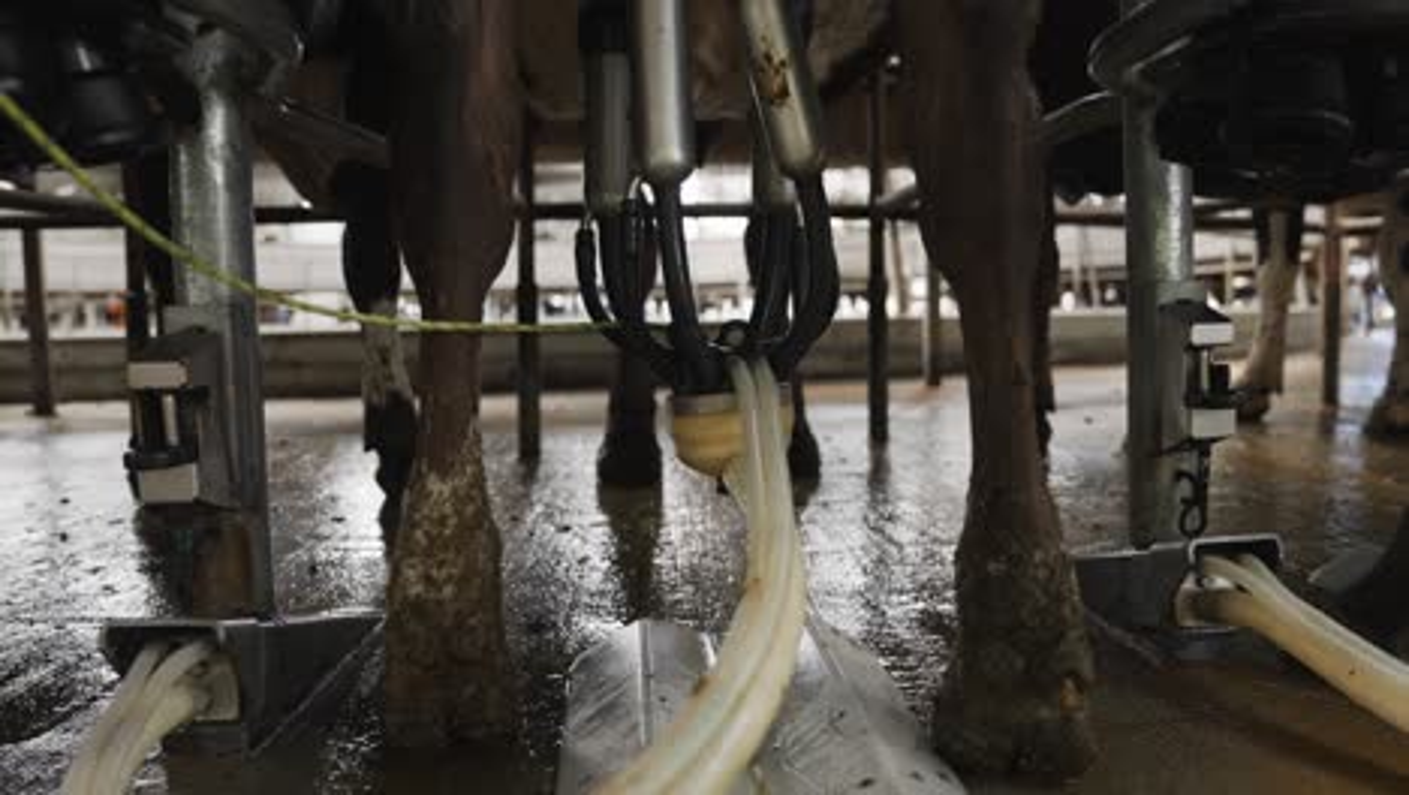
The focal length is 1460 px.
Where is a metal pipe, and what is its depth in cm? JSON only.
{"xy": [224, 308], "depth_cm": 106.1}
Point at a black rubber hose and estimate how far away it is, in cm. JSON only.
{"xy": [684, 299], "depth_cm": 99.2}
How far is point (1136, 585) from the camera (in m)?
1.224
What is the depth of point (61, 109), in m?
0.931
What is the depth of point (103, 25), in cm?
94.7
